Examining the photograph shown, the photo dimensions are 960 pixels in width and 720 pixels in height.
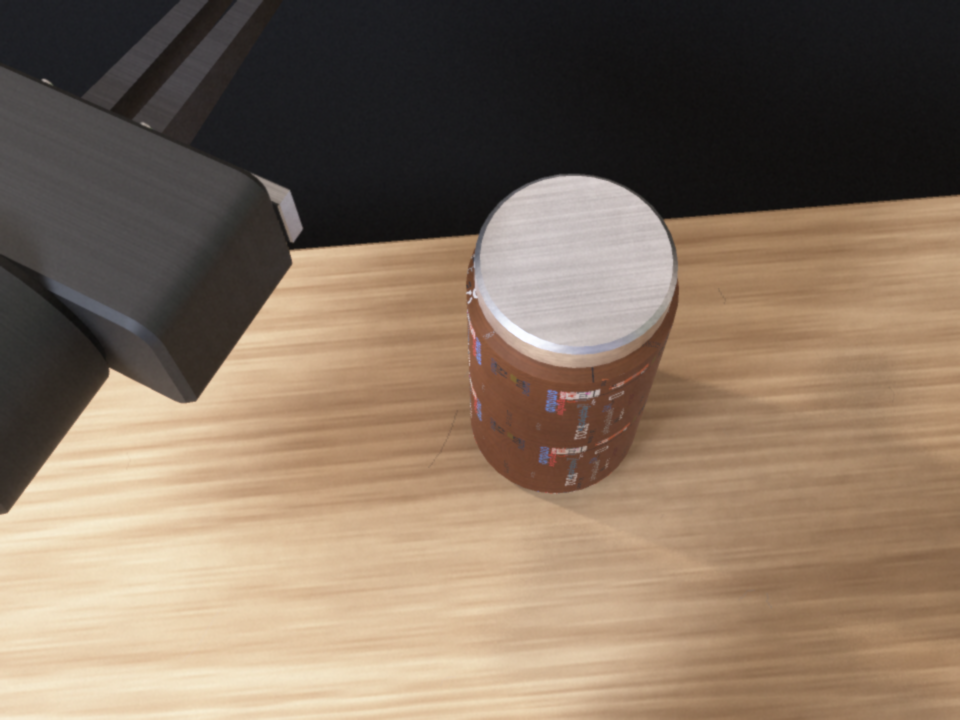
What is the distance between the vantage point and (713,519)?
52.5 cm

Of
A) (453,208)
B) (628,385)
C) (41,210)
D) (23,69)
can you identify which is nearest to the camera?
(41,210)

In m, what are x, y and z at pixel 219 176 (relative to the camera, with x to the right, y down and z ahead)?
(-0.067, -0.047, 0.310)

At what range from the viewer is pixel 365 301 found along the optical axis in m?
0.567

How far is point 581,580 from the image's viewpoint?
514mm

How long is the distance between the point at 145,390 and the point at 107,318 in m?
0.264

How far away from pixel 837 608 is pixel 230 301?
1.028 ft

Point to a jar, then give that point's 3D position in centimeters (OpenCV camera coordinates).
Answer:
(566,328), at (2.8, -1.0, 39.3)

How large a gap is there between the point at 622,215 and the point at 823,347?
7.45 inches

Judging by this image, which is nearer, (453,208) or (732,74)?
(732,74)

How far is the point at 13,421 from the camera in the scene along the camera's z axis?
0.968 ft

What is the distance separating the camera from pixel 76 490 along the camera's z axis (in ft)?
1.743

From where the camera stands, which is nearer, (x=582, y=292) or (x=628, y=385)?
(x=582, y=292)

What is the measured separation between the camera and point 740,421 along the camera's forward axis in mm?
543

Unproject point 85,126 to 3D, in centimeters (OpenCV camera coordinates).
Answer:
(-10.5, -6.2, 31.9)

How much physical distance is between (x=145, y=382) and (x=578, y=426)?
0.572ft

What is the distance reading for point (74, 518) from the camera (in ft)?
1.726

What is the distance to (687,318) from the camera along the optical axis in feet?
1.847
